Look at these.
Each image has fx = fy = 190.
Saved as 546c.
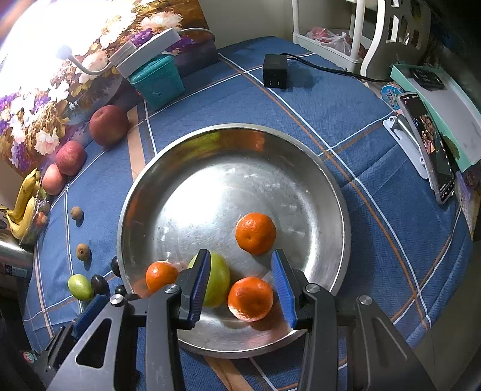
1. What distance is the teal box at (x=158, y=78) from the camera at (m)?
0.228
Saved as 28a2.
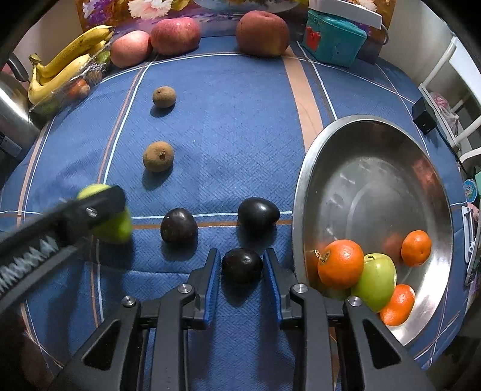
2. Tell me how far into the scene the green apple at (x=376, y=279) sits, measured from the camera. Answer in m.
0.095
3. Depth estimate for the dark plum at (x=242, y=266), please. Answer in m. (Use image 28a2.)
0.113
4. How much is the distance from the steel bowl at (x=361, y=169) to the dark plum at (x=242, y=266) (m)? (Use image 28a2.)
0.147
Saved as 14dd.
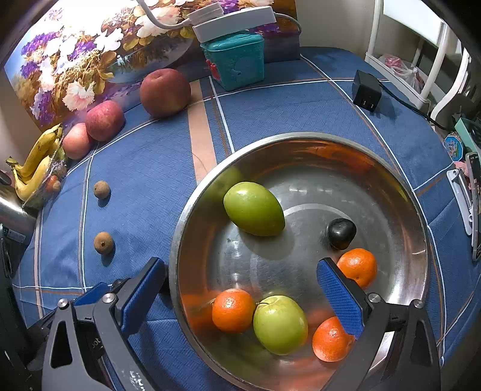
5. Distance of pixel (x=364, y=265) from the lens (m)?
0.111
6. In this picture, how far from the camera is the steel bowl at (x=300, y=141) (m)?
0.159
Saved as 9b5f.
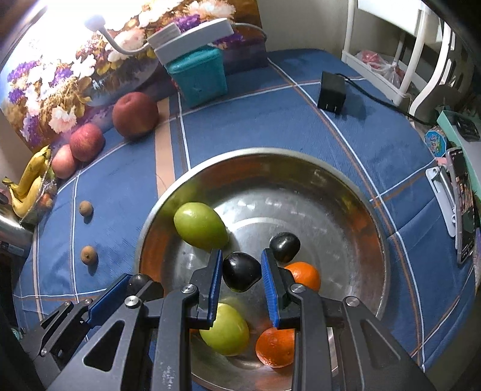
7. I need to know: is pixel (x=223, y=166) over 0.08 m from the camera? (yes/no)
Yes
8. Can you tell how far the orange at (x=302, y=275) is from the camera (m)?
0.130
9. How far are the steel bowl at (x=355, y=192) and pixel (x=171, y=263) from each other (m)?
0.193
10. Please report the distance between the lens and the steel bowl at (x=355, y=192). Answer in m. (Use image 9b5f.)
0.145
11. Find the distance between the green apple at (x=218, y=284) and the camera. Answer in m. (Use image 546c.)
0.149
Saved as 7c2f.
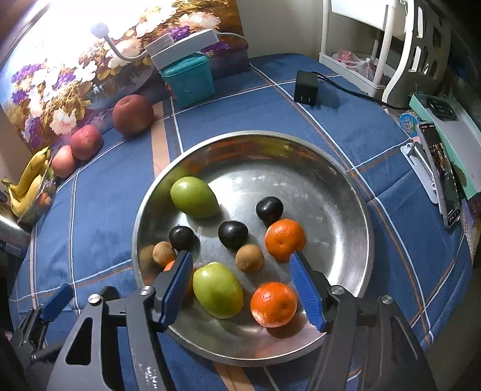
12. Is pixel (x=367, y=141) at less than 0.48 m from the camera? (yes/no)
Yes
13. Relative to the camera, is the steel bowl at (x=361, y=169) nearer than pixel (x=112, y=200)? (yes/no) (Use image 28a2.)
No
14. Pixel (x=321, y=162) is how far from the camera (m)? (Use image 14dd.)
0.167
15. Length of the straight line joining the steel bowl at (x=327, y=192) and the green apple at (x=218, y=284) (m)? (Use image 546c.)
0.128
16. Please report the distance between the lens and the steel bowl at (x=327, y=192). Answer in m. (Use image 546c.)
0.156
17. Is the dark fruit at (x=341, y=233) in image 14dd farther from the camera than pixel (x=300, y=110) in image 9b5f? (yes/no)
No
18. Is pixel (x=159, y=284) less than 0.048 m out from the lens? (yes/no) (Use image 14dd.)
No
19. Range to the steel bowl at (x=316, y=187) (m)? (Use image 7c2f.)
0.194
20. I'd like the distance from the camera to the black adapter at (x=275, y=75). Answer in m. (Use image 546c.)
0.227
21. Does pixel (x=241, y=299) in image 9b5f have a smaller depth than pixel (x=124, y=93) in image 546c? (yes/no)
Yes
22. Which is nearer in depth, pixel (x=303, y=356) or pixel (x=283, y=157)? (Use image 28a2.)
pixel (x=303, y=356)
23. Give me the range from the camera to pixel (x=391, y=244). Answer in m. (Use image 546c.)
0.150
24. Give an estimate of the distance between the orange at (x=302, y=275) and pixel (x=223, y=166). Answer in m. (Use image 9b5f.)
0.124
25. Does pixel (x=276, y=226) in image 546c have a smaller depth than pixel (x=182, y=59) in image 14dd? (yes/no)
Yes
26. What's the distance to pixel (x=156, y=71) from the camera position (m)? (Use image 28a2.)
0.183
